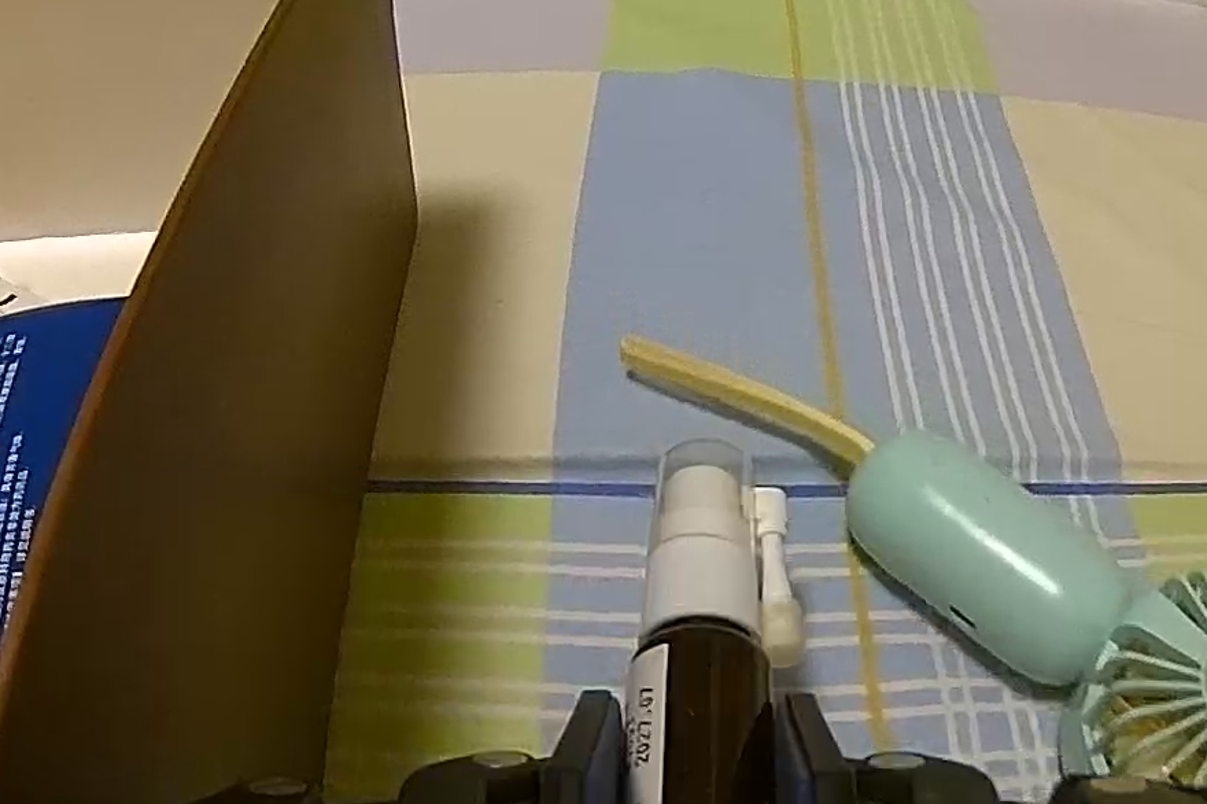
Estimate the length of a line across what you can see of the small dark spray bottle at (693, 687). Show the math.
True span ≈ 2.2 cm
Edges: (626, 687), (770, 687)
Apparent span = 770 - 626 = 144 px
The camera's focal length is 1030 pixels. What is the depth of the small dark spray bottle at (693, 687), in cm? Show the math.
Depth = focal length · true span / apparent span = 1030 · 2.2 / 144 = 15.7 cm
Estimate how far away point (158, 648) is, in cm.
11.7
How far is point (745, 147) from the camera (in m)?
0.324
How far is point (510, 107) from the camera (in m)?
0.329
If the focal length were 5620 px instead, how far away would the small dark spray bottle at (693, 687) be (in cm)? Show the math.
Depth = focal length · true span / apparent span = 5620 · 2.2 / 144 = 85.9 cm
